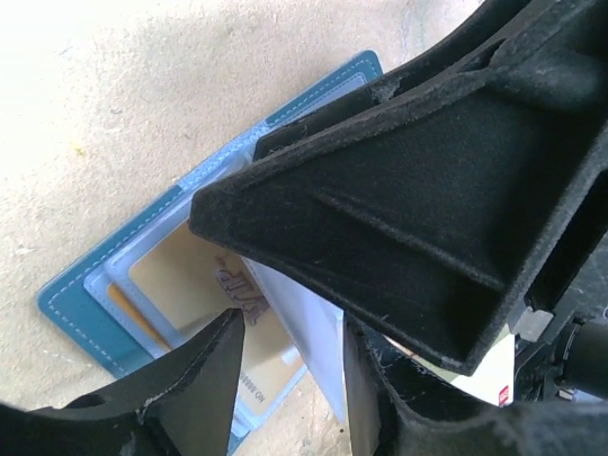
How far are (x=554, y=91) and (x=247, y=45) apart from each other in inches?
4.77

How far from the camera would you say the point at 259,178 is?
0.337 ft

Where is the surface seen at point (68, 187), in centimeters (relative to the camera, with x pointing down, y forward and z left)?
(-1.2, 13.6, 7.2)

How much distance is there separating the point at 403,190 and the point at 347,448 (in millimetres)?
198

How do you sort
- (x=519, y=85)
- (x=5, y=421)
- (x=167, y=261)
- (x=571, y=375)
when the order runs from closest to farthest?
(x=5, y=421) → (x=519, y=85) → (x=167, y=261) → (x=571, y=375)

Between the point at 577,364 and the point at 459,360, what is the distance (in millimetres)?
349

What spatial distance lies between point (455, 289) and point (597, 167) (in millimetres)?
37

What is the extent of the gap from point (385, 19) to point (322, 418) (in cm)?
19.9

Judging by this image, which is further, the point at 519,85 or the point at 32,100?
the point at 32,100

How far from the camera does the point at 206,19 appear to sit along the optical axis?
0.508 feet

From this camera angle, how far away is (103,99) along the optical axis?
5.46 inches

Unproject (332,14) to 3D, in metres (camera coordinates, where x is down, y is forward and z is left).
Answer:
(-0.090, 0.187, -0.012)

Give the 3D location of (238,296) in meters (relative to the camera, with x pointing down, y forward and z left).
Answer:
(0.027, 0.172, 0.026)

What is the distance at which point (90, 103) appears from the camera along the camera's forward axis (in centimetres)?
13.6

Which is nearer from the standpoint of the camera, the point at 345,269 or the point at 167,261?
the point at 345,269

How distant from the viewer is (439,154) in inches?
3.48

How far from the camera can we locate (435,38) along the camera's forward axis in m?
0.229

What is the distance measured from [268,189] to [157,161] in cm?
6.5

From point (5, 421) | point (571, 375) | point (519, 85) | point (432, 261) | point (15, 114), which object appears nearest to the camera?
point (5, 421)

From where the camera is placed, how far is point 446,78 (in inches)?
3.25

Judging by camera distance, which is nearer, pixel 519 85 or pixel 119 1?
pixel 519 85

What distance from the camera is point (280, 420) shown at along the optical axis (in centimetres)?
20.7

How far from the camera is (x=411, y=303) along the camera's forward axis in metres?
0.100
